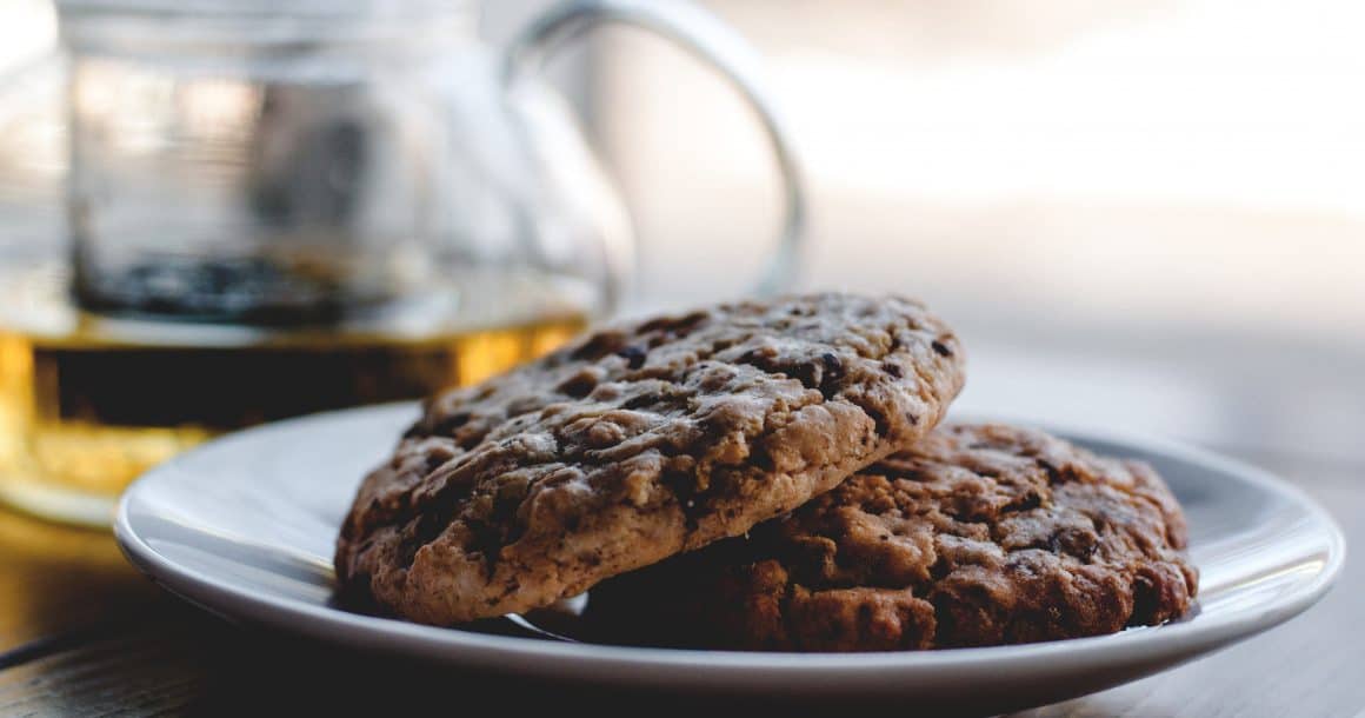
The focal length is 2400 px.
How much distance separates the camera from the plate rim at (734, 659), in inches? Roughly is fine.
around 11 inches

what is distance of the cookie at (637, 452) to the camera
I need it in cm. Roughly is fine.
around 32 centimeters

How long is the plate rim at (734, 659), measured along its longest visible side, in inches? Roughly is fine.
around 6 inches

